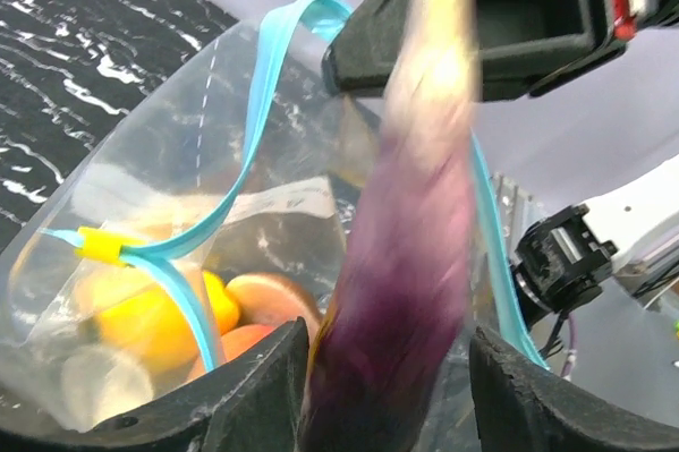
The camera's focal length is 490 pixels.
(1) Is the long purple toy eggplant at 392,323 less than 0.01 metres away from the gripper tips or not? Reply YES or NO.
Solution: NO
